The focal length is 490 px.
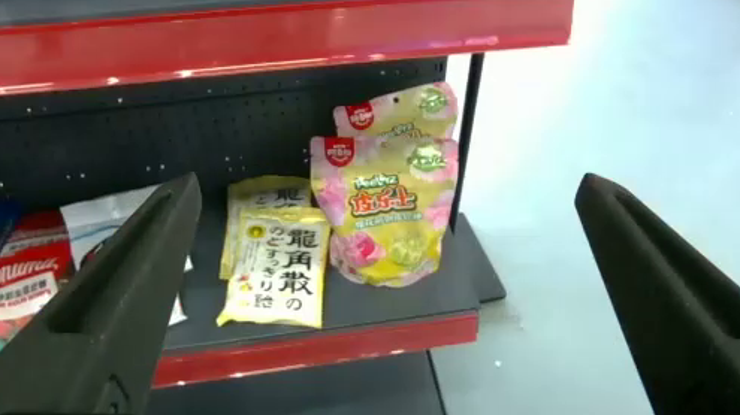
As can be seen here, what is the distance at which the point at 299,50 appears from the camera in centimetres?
32.2

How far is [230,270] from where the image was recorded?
673 mm

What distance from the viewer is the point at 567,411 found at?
1125mm

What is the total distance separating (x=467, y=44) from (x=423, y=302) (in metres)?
0.396

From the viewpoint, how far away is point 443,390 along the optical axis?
44.75 inches

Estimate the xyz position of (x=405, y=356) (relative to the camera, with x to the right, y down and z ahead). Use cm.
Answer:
(7.6, 31.3, 103.6)

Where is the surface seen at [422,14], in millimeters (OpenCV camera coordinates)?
(35, -128, 328)

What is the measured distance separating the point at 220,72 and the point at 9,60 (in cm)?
12.7

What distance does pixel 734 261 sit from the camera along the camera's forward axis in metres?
1.421

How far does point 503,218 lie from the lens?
4.881 ft

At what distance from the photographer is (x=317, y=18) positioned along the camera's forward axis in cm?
31.6

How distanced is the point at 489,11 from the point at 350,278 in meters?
0.422

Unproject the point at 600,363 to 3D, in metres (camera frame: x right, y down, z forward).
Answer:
(0.553, 0.377, 1.203)

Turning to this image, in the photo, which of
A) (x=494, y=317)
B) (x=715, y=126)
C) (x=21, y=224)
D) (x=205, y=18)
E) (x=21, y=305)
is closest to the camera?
(x=205, y=18)

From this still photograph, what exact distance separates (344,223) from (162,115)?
32.0cm

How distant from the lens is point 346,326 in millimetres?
626

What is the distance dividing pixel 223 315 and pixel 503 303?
871 millimetres

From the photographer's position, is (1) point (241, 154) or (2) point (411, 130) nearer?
(2) point (411, 130)

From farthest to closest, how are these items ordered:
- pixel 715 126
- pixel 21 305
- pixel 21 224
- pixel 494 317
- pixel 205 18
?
pixel 715 126, pixel 494 317, pixel 21 224, pixel 21 305, pixel 205 18

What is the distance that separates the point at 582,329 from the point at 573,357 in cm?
8.7

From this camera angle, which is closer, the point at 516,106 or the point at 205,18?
the point at 205,18

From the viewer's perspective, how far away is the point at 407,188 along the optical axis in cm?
58.8

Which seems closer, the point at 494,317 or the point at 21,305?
the point at 21,305
